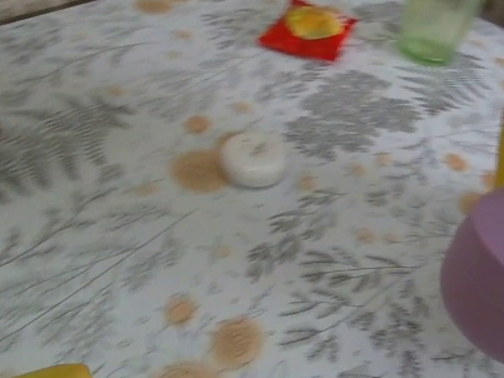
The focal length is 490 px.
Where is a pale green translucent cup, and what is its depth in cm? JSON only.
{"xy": [439, 5], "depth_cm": 48.2}
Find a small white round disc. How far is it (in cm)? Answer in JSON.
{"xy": [254, 160], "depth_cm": 35.0}
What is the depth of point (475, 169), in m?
0.421
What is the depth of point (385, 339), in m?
0.291
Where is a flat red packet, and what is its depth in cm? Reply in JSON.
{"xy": [314, 25], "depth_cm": 51.7}
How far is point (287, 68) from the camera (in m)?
0.484
